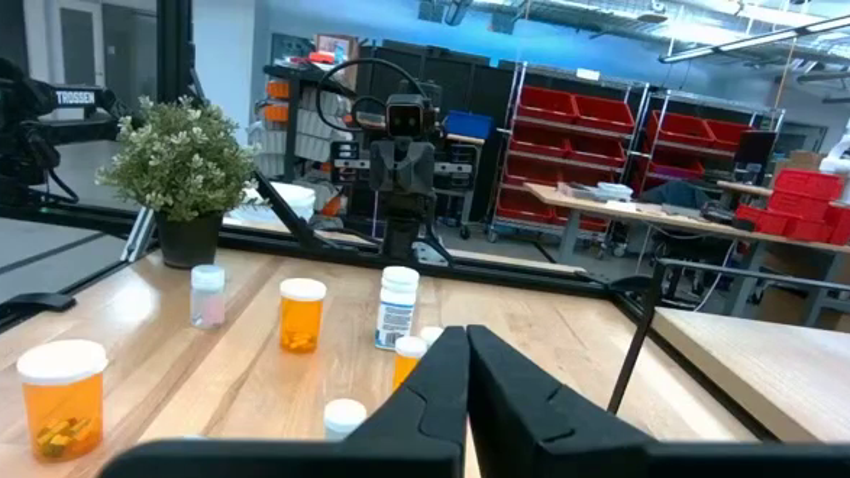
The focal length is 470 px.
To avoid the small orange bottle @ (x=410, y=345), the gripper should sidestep right.
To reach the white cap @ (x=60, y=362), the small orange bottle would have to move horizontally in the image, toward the left.
